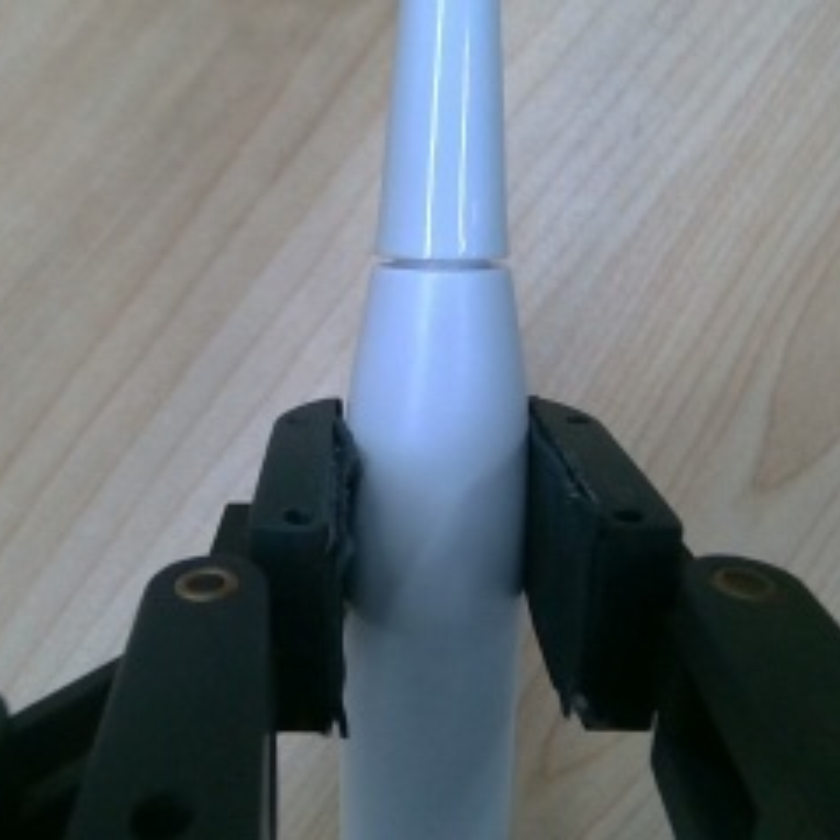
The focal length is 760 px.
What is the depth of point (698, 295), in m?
0.15
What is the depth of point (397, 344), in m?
0.09
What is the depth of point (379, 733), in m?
0.10
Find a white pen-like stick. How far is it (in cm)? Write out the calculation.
Location: (439, 418)
Edge pixels: (351, 418), (522, 421)
Span in pixels = √((522 - 351)² + (421 - 418)²) = 171 px
Real span ≈ 2.1 cm
Depth = focal length × real span / span in pixels = 760 × 2.1 / 171 = 9.3 cm
